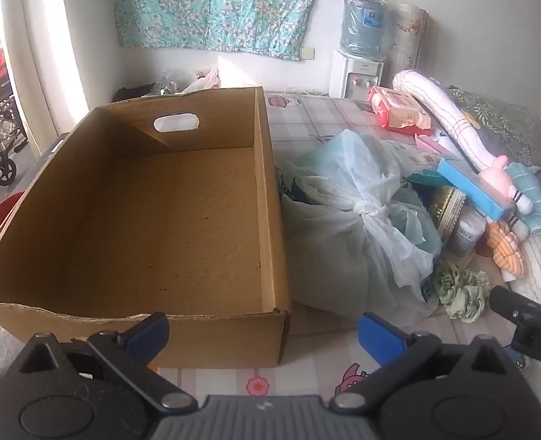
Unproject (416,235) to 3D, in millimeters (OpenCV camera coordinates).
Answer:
(148, 13, 272)

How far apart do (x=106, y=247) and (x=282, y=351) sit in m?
0.265

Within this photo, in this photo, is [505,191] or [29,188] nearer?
[29,188]

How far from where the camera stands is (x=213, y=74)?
1717 mm

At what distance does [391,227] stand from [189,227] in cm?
24.2

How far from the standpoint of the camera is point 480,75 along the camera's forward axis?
1.667m

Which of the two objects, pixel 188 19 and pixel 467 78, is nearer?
pixel 188 19

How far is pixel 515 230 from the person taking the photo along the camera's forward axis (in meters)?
0.307

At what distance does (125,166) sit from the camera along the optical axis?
0.466 m

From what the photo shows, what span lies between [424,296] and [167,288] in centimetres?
28.2

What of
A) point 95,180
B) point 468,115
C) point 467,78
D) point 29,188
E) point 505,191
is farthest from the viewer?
point 467,78

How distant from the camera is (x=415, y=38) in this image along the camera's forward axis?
1435 mm

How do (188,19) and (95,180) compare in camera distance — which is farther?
(188,19)

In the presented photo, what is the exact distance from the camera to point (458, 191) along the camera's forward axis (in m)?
0.299

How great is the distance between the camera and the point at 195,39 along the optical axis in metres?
1.605

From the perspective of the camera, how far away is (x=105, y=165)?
17.65 inches

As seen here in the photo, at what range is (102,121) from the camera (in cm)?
42.7

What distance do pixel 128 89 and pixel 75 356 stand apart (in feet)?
7.573

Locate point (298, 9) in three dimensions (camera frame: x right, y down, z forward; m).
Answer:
(0.182, -1.321, 1.480)

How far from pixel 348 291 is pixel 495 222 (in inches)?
9.16

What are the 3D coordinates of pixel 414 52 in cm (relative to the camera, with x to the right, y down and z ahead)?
(92.5, -110.1, 150.6)

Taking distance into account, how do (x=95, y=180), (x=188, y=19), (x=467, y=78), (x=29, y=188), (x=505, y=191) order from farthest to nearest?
(x=467, y=78) > (x=188, y=19) > (x=95, y=180) > (x=505, y=191) > (x=29, y=188)

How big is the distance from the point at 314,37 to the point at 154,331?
2.000 metres
